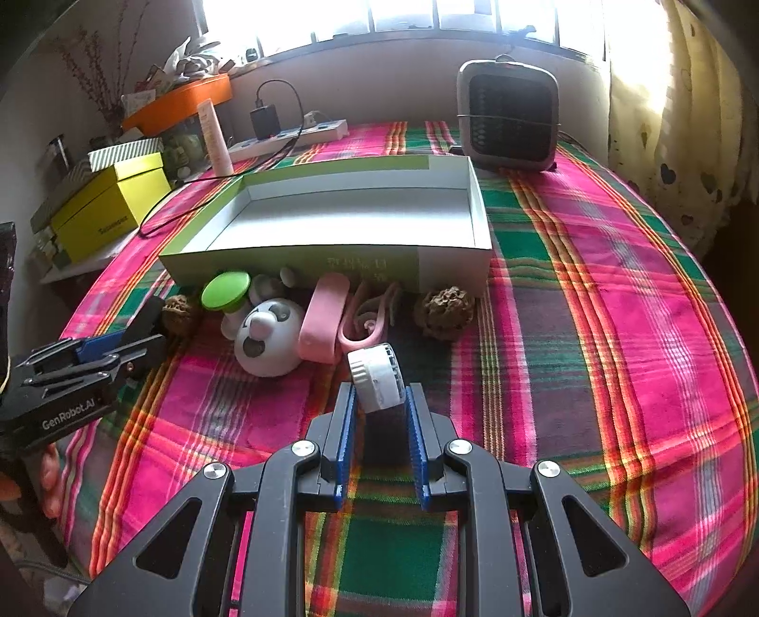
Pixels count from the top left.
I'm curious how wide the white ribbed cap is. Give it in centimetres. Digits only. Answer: 1.9
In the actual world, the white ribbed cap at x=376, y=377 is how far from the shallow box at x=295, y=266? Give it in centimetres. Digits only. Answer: 8.9
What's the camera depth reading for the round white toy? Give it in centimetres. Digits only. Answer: 13.9
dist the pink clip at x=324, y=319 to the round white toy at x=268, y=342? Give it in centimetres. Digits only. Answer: 3.1
